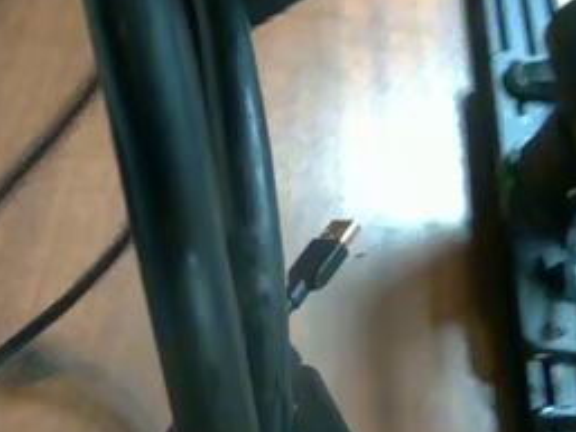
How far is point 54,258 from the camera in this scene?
39.1 centimetres

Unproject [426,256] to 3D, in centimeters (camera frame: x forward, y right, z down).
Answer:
(43.1, 8.1, 2.3)

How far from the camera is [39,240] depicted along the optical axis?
0.394 metres

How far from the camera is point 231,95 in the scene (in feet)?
0.273

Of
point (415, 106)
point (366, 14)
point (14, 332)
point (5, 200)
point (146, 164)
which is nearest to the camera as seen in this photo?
point (146, 164)

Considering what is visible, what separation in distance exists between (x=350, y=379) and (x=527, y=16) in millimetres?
299

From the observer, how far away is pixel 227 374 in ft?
0.209

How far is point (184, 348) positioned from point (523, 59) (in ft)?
1.521

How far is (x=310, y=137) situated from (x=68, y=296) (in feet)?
0.571

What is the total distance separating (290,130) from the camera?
45.7 centimetres

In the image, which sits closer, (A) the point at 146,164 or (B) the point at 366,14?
(A) the point at 146,164

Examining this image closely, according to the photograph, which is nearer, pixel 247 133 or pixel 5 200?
pixel 247 133

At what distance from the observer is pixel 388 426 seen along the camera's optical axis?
1.250ft

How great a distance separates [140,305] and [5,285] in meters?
0.070

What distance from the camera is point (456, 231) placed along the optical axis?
1.454ft

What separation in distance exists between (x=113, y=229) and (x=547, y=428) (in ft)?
0.810

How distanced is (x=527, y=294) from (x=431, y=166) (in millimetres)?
105

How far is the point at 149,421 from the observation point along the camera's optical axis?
1.186 feet

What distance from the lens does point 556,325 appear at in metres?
0.390

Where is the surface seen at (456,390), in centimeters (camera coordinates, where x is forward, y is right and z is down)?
(39.6, 8.8, 9.1)

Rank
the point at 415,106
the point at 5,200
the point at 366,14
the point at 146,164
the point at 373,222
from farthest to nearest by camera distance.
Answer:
the point at 366,14, the point at 415,106, the point at 373,222, the point at 5,200, the point at 146,164

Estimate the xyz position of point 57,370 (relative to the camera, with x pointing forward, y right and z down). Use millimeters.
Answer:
(365, -114, 76)

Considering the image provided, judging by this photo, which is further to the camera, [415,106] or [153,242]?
[415,106]
